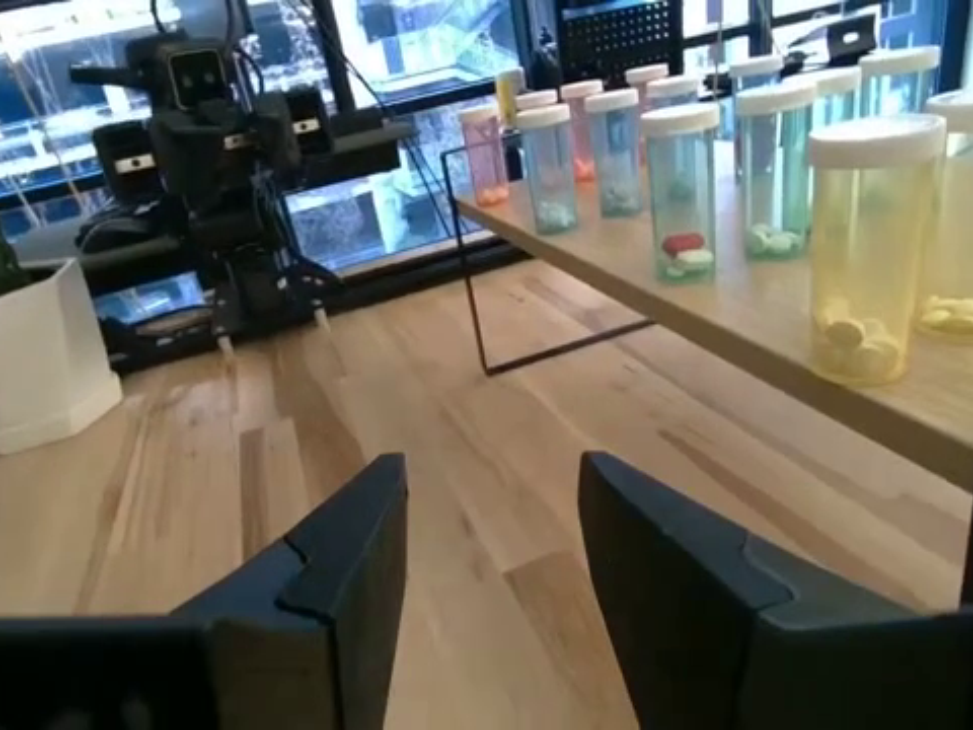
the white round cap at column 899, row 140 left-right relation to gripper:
right
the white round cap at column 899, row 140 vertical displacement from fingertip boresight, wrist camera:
5 centimeters up
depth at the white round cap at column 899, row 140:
14 centimeters
